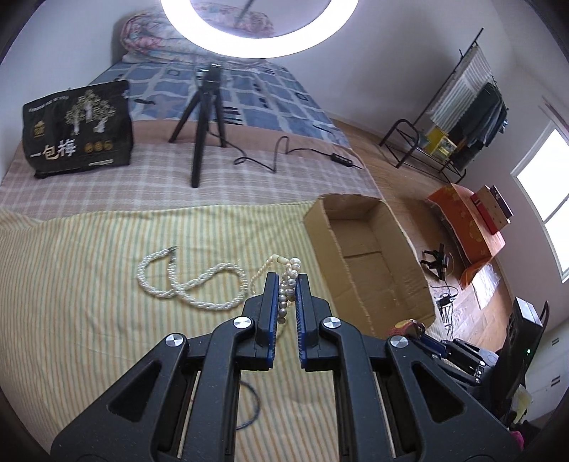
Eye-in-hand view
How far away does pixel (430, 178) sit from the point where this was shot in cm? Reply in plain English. Roughly 203 cm.
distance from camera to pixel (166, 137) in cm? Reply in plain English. 38 cm, roughly.
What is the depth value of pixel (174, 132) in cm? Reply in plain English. The depth is 37 cm.
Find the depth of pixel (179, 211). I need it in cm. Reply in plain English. 29 cm from the camera.
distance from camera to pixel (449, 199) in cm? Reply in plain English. Somewhere near 132 cm.
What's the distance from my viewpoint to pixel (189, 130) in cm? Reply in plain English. It's roughly 41 cm from the lens.
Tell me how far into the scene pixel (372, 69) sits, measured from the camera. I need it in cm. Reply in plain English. It's roughly 137 cm from the lens.
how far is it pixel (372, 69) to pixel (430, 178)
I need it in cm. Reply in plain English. Around 135 cm, point to point.
